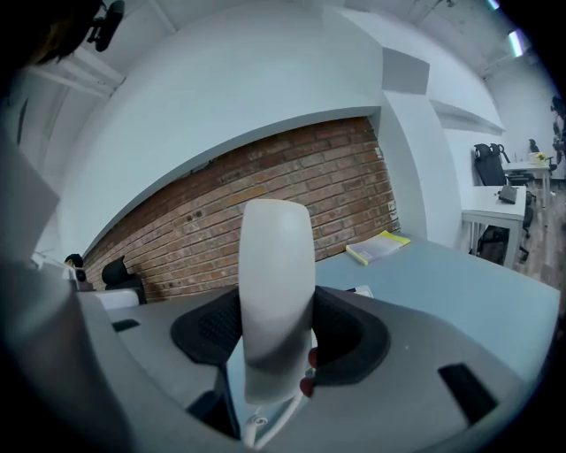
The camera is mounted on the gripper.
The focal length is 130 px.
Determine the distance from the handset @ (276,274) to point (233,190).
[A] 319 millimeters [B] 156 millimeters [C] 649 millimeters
[C] 649 millimeters
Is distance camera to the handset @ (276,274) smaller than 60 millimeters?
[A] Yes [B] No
[B] No
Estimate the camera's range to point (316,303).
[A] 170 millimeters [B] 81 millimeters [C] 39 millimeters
[B] 81 millimeters
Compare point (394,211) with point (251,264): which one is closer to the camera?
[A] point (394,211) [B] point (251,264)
[B] point (251,264)
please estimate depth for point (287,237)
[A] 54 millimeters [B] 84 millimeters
[B] 84 millimeters
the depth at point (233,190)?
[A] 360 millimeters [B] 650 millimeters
[B] 650 millimeters
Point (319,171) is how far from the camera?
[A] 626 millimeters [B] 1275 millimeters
[A] 626 millimeters
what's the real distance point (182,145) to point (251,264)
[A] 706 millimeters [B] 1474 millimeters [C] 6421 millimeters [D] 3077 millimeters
[A] 706 millimeters
